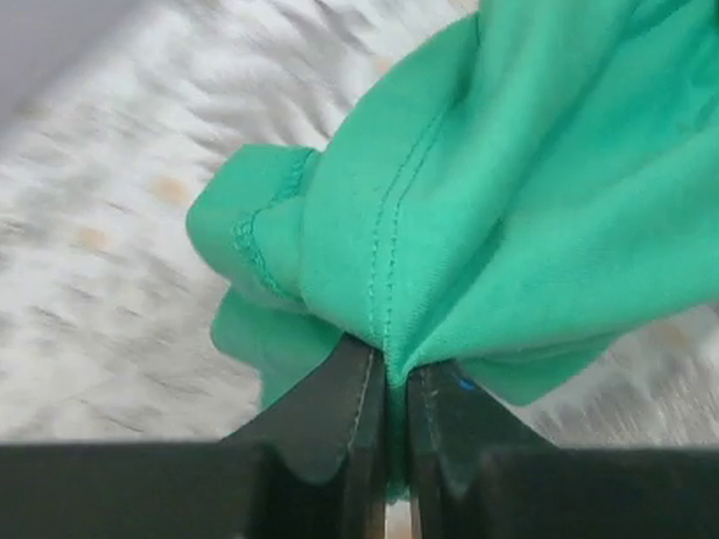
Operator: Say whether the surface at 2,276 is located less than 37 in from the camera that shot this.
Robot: Yes
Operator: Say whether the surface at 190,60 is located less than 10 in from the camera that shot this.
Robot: No
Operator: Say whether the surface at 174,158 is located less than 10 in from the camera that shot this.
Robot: No
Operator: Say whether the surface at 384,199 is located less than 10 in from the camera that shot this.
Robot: Yes
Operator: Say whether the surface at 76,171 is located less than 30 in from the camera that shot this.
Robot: Yes
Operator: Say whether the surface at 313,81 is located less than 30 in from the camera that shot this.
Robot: Yes
